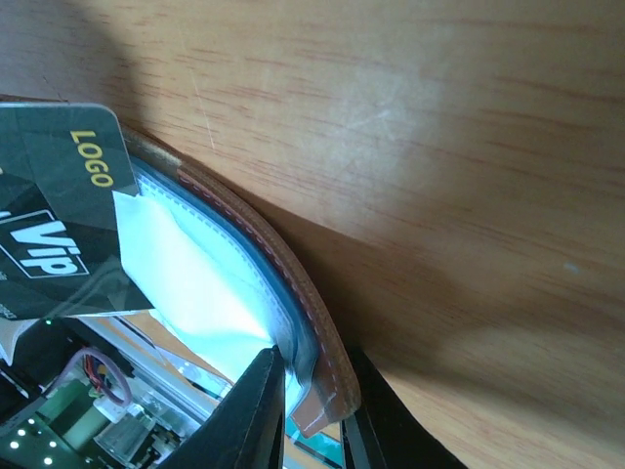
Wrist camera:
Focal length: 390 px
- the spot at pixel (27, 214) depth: 8.2cm
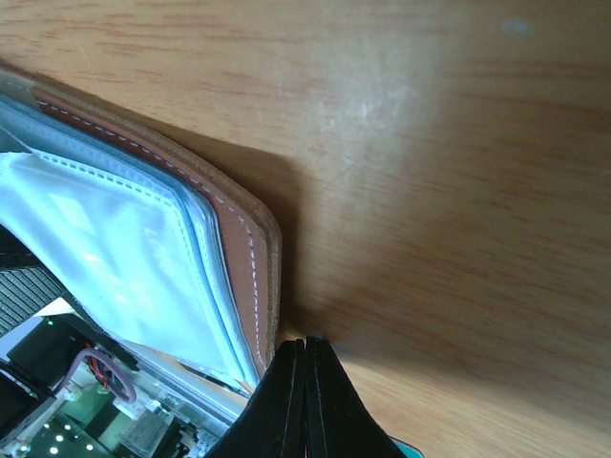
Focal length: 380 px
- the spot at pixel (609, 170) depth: 3.1cm
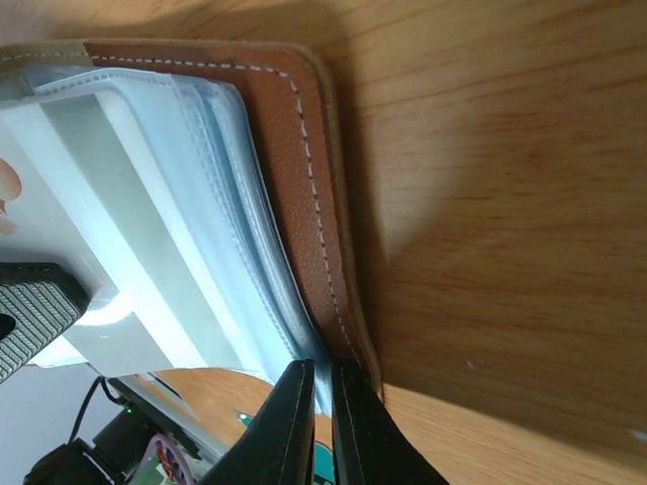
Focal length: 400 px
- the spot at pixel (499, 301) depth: 5.7cm
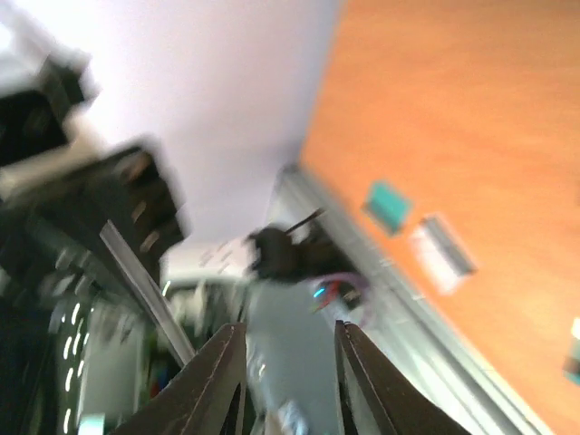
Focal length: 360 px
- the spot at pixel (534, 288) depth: 30.7cm
